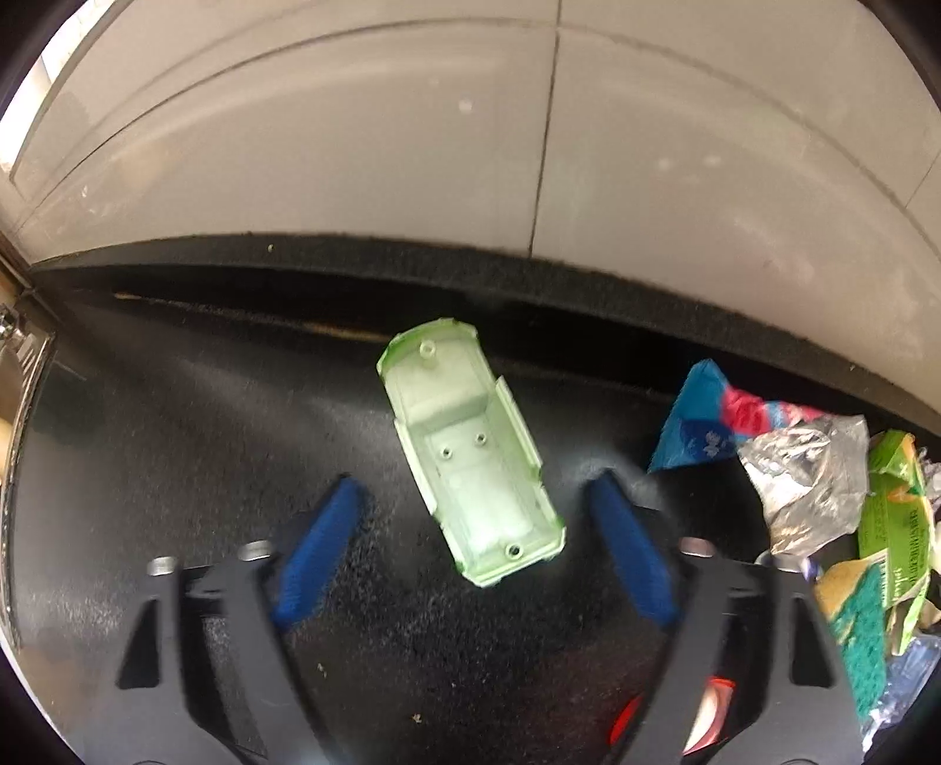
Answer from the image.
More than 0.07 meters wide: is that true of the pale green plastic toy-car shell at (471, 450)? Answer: Nope
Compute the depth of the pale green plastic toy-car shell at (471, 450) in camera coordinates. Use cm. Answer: 10.7 centimeters
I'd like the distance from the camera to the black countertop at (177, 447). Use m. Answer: 0.129 meters
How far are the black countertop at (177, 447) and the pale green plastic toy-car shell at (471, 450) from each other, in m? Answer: 0.144 meters
